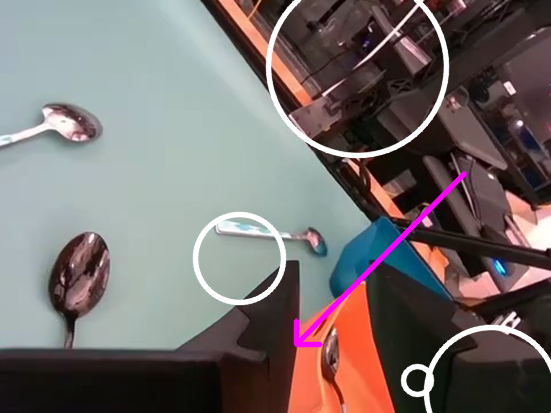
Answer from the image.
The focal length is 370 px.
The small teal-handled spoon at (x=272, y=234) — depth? 41.0 cm
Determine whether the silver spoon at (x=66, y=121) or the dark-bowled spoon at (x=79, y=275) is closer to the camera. the dark-bowled spoon
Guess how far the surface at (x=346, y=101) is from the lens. 57.0 cm
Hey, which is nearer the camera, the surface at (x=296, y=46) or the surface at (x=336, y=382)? the surface at (x=336, y=382)
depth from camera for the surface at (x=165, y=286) 30.2 cm
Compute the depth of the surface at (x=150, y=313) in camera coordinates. 28.3 cm
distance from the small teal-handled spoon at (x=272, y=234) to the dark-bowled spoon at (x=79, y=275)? 20.7 cm
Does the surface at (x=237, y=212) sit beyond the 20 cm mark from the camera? yes
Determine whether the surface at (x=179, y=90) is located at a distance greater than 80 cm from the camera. no
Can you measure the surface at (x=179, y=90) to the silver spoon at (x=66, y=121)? 15.7 cm
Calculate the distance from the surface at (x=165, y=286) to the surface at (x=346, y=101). 40.3 cm
